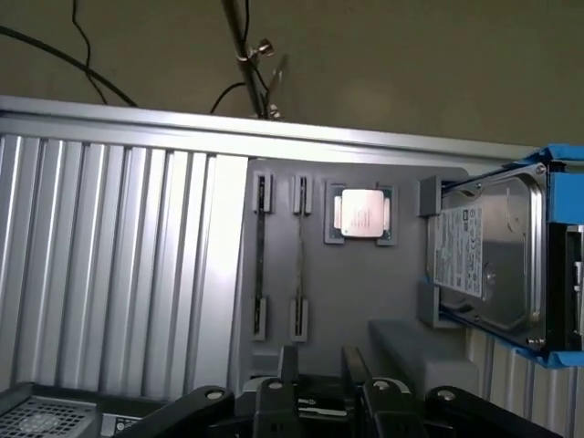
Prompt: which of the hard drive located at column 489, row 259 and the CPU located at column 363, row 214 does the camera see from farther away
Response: the CPU

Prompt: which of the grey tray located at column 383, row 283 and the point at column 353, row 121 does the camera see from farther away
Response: the point at column 353, row 121

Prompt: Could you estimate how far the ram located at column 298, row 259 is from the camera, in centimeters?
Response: 33 cm

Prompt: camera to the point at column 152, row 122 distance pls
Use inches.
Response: 13 in

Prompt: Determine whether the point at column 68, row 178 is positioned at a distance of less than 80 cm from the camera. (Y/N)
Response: Y

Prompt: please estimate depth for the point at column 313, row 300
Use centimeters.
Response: 33 cm

